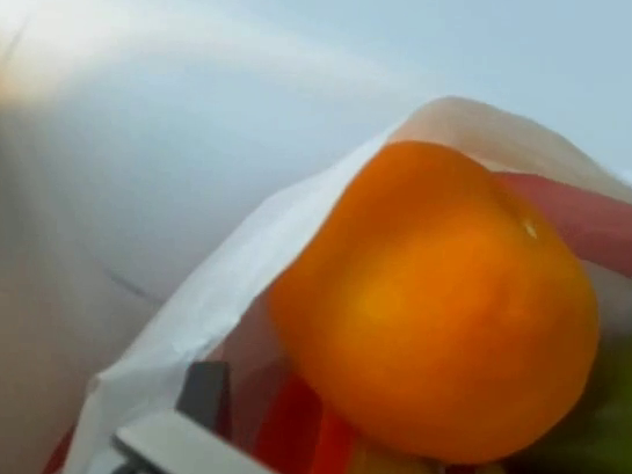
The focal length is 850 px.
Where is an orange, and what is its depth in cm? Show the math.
Pixel: (433, 299)
Opposite edges: (324, 223), (567, 411)
Size in the image = sqrt((567 - 324)^2 + (411 - 223)^2) = 307 px
True size: about 6.5 cm
Depth = focal length * true size / size in the image = 850 * 6.5 / 307 = 18.0 cm
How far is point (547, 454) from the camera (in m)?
0.218
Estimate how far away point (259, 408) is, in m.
0.238
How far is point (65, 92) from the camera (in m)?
0.230
